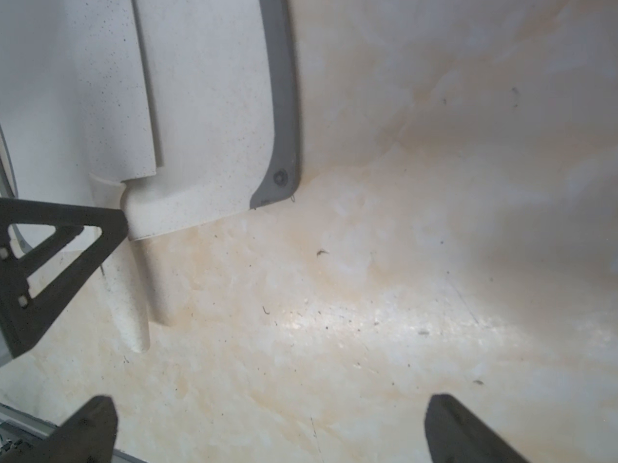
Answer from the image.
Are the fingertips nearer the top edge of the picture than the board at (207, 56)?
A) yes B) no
B

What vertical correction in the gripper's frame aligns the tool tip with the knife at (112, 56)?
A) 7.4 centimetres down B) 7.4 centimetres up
B

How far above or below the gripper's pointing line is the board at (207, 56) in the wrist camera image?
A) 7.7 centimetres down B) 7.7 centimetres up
B

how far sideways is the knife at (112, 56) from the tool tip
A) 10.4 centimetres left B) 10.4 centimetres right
A

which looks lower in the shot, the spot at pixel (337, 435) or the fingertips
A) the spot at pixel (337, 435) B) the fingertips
A

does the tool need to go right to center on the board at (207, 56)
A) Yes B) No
B

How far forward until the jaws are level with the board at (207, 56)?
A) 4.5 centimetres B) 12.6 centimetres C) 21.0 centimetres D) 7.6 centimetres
B

